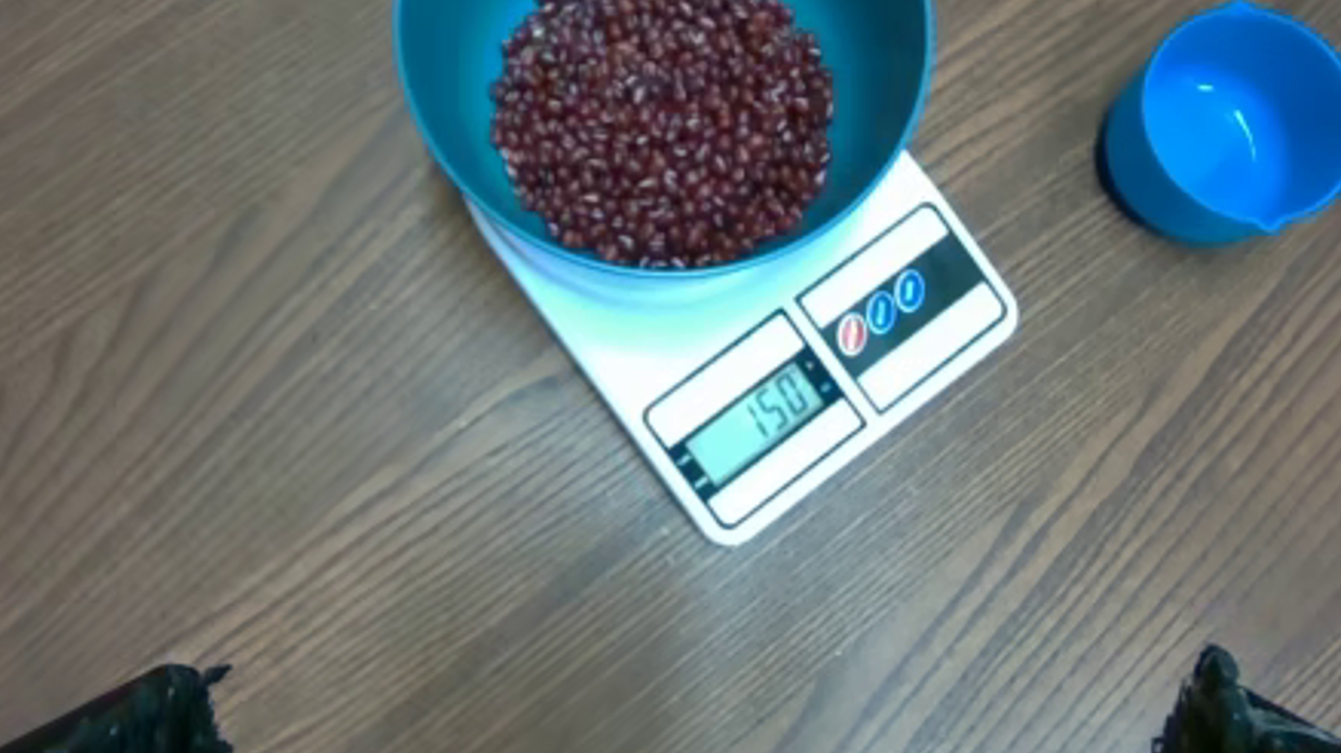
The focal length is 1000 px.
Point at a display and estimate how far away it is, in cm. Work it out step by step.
Position in the image: (760, 417)
Edges: (702, 464), (809, 382)
Size in pixels = √((809 - 702)² + (464 - 382)²) = 135 px
Actual size ≈ 5.1 cm
Distance from the camera = focal length × actual size / size in pixels = 1000 × 5.1 / 135 = 37.8 cm
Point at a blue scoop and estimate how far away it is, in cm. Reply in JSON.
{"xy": [1244, 123], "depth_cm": 41.5}
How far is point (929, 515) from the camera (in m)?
0.390
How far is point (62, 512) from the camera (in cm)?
36.9
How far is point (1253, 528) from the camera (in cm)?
39.7
